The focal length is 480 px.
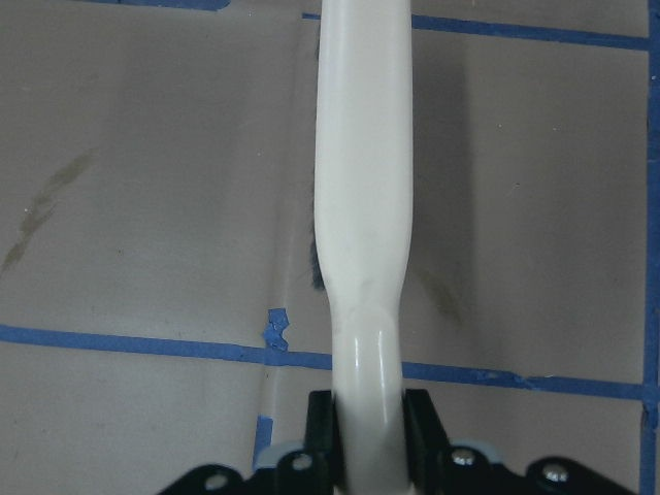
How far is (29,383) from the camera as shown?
0.305 meters

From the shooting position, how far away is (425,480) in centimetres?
12.2

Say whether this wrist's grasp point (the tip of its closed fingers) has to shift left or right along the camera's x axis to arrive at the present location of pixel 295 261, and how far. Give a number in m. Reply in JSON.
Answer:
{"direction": "left", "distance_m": 0.036}

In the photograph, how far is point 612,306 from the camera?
314mm

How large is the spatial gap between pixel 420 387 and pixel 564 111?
0.211m

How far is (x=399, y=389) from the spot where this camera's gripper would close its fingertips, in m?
0.018

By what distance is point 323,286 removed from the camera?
314 mm

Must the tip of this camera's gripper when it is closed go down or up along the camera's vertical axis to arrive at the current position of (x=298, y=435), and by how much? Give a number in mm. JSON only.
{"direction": "down", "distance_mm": 61}

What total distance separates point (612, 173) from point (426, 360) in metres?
0.179

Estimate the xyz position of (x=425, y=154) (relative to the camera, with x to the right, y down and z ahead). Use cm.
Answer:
(6.3, -6.3, 32.4)

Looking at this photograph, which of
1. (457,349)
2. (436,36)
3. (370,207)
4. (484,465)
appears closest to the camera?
(484,465)

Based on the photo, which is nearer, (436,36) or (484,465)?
(484,465)

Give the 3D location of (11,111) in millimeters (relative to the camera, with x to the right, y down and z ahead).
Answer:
(-219, -93, 326)

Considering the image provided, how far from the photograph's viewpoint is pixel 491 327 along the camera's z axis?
0.311 metres

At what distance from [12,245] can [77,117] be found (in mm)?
96

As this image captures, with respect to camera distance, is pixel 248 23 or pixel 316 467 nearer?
pixel 316 467

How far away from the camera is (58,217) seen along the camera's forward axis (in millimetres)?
318

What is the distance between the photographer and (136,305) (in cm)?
31.1

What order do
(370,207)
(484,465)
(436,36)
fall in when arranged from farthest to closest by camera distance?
(436,36), (370,207), (484,465)

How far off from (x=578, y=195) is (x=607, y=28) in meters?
0.124

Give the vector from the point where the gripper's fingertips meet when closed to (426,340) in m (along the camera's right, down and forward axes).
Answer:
(0.049, 0.003, 0.150)

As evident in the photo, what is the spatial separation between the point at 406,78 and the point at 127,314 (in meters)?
0.234

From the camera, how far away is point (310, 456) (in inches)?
4.49

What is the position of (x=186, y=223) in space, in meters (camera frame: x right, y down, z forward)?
(-0.097, -0.016, 0.318)

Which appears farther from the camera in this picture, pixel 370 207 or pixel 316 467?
pixel 370 207

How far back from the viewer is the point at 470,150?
1.066 ft

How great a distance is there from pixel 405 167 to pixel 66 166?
0.839 ft
